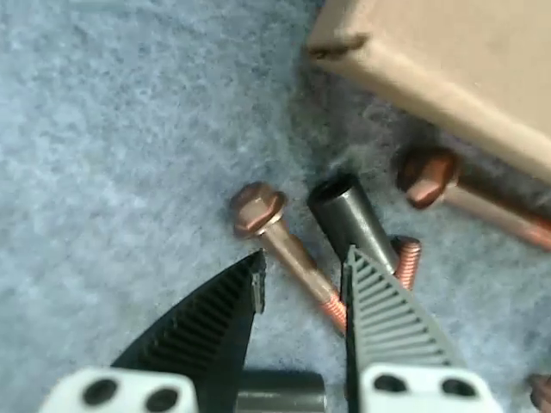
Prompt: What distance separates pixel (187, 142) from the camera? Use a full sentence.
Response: Relative to the camera, pixel (187, 142) sits at a depth of 12.5 cm.

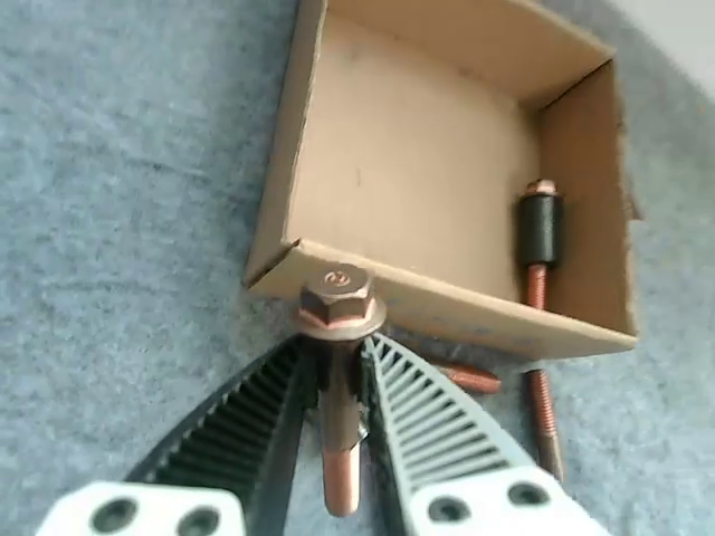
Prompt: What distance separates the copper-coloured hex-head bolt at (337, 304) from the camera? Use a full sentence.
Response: Relative to the camera, the copper-coloured hex-head bolt at (337, 304) sits at a depth of 11.0 cm.

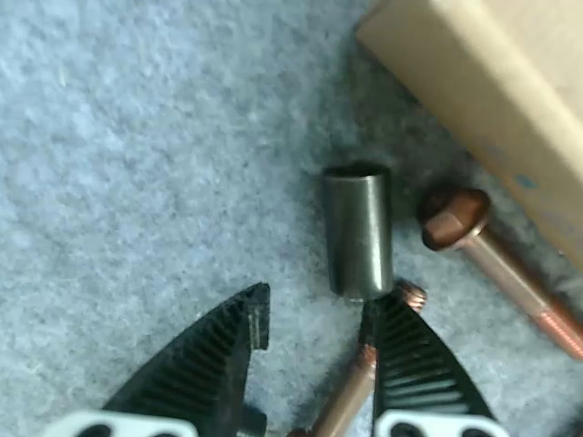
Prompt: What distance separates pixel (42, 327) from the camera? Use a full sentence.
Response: Relative to the camera, pixel (42, 327) sits at a depth of 13.0 cm.

